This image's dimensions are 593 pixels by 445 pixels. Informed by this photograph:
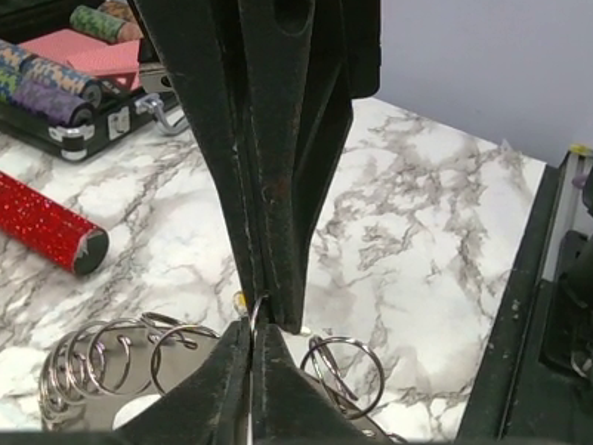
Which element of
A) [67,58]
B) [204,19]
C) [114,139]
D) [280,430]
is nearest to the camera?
[280,430]

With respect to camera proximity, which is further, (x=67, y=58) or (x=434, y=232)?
(x=67, y=58)

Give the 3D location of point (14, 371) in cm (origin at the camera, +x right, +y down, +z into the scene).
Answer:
(-17.4, 9.2, 34.5)

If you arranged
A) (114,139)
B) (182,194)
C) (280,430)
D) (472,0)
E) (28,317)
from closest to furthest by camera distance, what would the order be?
(280,430), (28,317), (182,194), (114,139), (472,0)

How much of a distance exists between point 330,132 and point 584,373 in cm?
35.1

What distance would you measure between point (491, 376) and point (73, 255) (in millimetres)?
312

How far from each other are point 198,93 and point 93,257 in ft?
1.03

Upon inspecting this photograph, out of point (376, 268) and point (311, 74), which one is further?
point (376, 268)

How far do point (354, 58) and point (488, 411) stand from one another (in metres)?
0.30

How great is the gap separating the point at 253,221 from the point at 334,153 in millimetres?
50

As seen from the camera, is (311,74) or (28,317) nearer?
(311,74)

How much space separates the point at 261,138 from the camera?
0.447ft

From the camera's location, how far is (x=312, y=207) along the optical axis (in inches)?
6.83

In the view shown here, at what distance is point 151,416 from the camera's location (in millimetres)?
85

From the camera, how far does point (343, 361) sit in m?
0.40

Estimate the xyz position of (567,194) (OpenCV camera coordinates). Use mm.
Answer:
(303, -31, 660)

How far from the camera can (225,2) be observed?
0.415 ft

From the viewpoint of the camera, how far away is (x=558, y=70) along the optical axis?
0.71m

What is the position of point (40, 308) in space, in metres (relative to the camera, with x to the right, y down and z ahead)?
(-0.176, 0.059, 0.389)

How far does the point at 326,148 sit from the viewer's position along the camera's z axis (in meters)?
0.18

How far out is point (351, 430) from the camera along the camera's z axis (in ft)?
0.26

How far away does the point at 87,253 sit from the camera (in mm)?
406

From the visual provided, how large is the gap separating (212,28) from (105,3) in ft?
2.30
